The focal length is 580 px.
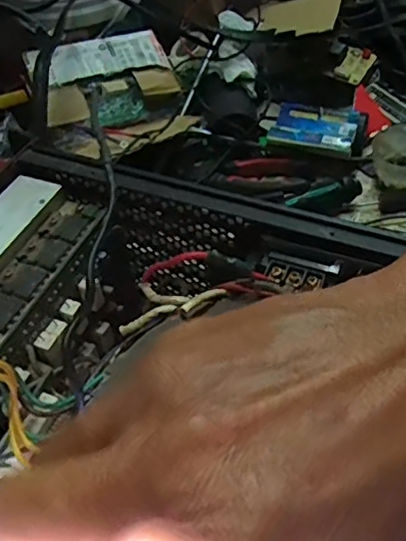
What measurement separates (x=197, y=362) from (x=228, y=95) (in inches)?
18.76

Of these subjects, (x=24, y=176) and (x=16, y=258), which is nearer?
(x=16, y=258)

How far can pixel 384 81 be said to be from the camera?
634 millimetres

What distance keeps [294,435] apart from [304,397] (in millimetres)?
10

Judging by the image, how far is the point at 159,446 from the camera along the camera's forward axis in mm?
136

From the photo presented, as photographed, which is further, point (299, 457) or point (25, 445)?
point (25, 445)

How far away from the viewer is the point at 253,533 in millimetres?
125

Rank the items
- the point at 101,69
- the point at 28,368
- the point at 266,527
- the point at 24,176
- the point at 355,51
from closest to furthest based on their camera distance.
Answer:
the point at 266,527, the point at 28,368, the point at 24,176, the point at 101,69, the point at 355,51

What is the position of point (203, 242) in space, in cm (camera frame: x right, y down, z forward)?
(0.1, -1.9, 39.0)

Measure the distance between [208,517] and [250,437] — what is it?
0.019 meters

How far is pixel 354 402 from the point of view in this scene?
0.474ft

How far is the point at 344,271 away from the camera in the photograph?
330 millimetres

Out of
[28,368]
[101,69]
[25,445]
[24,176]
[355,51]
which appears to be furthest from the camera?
[355,51]

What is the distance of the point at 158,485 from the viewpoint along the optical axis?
0.131m

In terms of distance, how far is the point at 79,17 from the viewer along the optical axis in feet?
1.866

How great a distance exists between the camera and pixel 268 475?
132mm

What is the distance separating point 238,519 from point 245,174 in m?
0.456

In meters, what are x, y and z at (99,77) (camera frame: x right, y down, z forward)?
(-0.097, -0.182, 0.540)

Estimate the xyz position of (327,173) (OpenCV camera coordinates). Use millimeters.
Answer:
(122, -95, 552)

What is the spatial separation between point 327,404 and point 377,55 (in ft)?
1.827

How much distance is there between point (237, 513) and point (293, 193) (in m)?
0.422

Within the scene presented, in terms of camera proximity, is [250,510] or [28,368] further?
[28,368]

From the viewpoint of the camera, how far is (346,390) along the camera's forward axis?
0.146 meters
